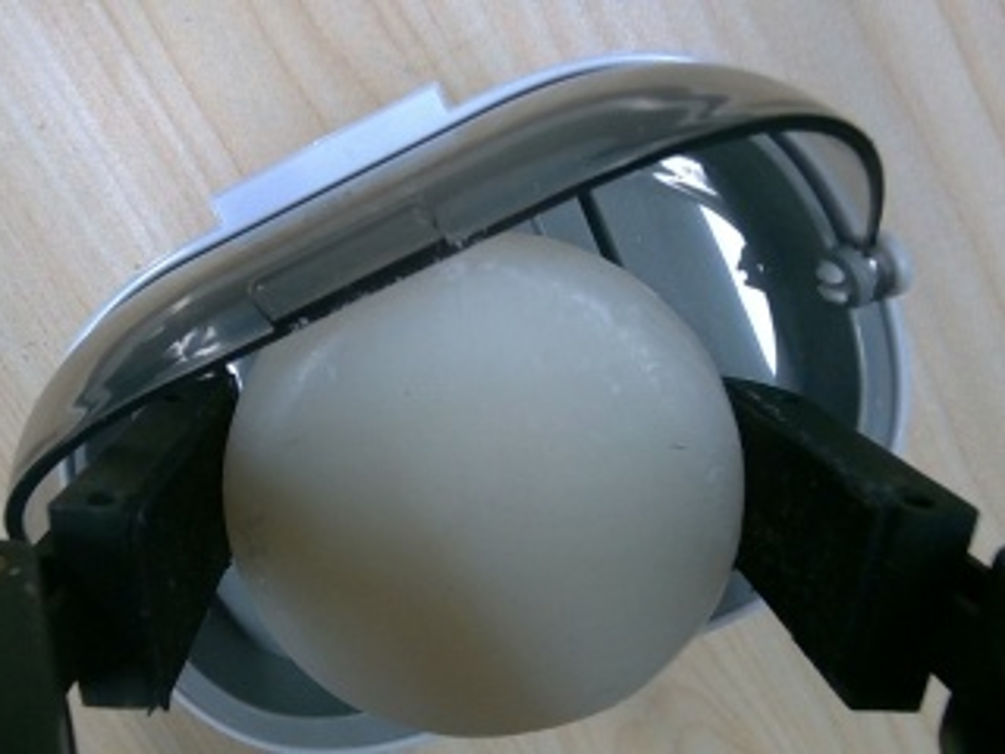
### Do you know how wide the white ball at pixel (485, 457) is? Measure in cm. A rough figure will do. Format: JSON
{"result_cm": 6}

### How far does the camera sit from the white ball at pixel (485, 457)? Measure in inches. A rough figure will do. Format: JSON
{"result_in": 3}

